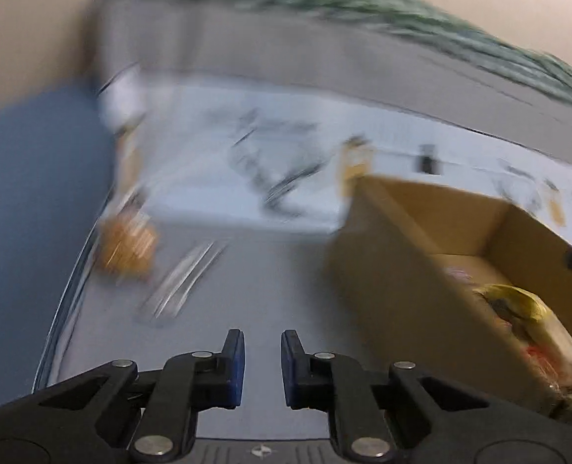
From the camera, how far is the box at x=398, y=275, in cm? Digits only.
=> 31.7
Give the depth of the orange snack packet at x=128, y=243 relative to the camera. Measure in cm. Digits only.
=> 37.0
camera-to-pixel x=500, y=149 minus camera-to-pixel x=286, y=78, in cm? Digits only.
=> 14.0
which of pixel x=354, y=450 and pixel x=218, y=348 does the camera see from farther away
=> pixel x=218, y=348
Is pixel x=145, y=340 farther from the camera than pixel x=352, y=430?
=> yes
Camera distance of pixel x=269, y=371, in cm? Digits only.
=> 29.7
Checking: how far is the orange snack packet at x=128, y=243 from the box at x=398, y=275, in cm? Digits only.
=> 27.5
